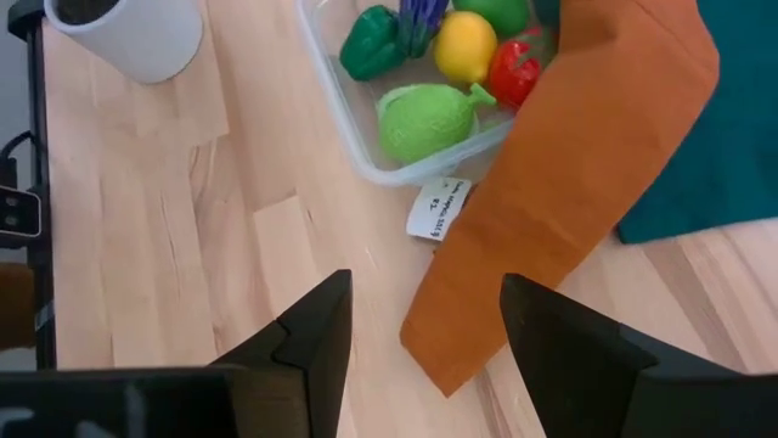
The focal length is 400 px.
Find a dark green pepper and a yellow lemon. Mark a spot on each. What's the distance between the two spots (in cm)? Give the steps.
Dark green pepper: pixel (371, 54), depth ≈ 28.1 cm
Yellow lemon: pixel (466, 40), depth ≈ 25.8 cm
Gap across the image ≈ 6.3 cm
Depth gap = 28.1 − 25.8 = 2.3 cm
Distance = √(gap across the image² + depth gap²) = √(6.3² + 2.3²) = 6.7 cm
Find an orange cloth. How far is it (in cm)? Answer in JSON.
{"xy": [612, 108], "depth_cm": 19.3}
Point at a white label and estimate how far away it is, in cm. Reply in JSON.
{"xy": [444, 192], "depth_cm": 27.5}
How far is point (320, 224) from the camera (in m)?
0.301
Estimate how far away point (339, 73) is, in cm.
32.7
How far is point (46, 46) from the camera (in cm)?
42.8
